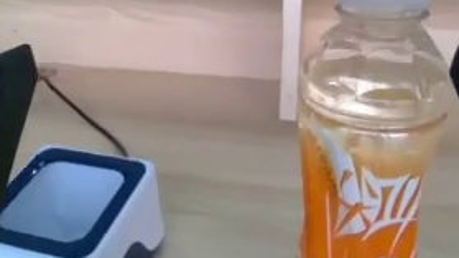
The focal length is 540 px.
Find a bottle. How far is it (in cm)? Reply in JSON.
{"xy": [372, 82], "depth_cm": 20.0}
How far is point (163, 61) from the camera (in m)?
0.682
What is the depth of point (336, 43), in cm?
21.2
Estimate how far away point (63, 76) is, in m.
0.685
